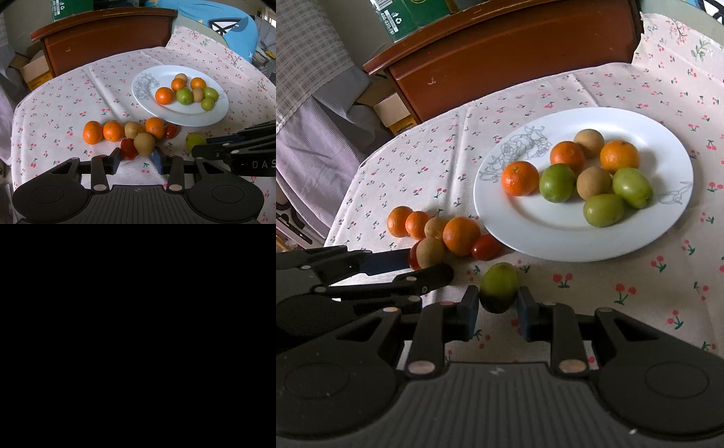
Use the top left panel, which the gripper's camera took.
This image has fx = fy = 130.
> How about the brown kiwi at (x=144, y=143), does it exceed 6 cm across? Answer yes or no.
no
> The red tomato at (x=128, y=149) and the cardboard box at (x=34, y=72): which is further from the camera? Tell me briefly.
It's the cardboard box.
